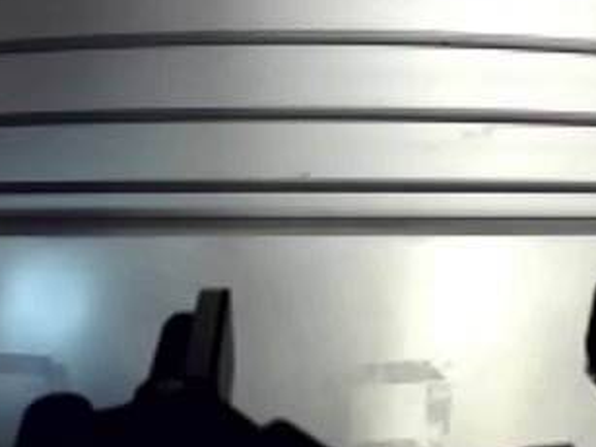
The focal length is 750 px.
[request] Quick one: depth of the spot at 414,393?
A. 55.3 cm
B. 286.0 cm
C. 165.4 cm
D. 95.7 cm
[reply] A
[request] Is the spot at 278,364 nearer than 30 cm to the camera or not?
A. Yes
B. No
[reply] B
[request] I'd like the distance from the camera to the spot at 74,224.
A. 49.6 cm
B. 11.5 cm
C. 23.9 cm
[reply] A
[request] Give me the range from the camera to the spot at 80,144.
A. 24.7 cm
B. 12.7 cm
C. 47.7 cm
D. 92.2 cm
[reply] C
